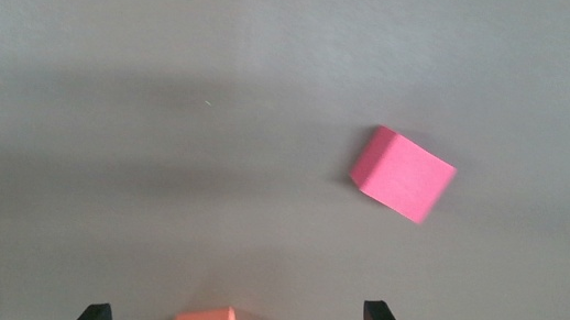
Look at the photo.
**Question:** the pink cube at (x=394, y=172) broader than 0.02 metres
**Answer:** yes

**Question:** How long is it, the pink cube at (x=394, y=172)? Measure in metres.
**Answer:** About 0.082 metres.

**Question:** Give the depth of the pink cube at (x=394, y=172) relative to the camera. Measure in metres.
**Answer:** The depth is 0.372 metres.

